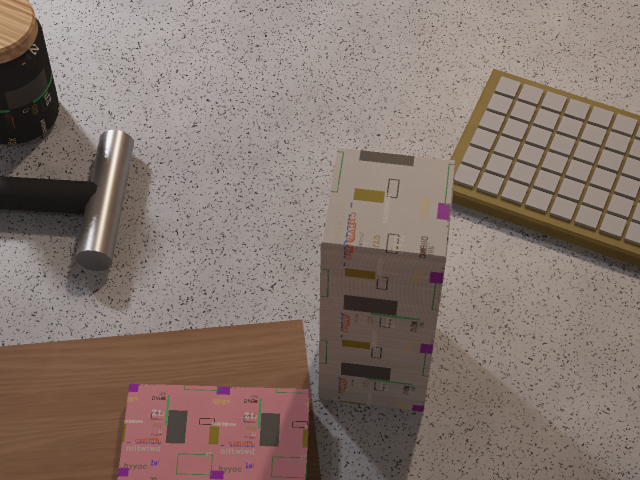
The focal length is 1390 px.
### Looking at the box located at x=382, y=276, how wide is it?
7.1 cm

### What's the distance to the hammer located at x=82, y=198 from the camera position?
102.0 cm

